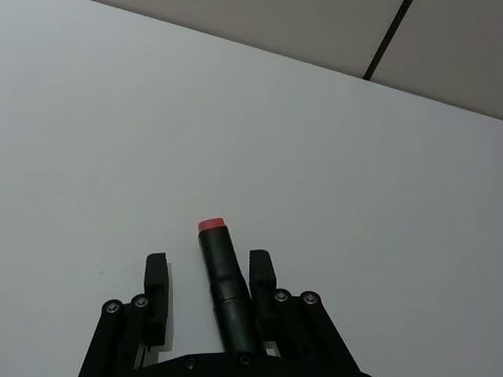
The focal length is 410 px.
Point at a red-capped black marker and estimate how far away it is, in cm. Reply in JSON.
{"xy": [234, 309], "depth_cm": 15.2}
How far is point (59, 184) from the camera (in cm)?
19.8
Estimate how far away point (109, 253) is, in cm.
18.4
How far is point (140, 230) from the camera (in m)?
0.190
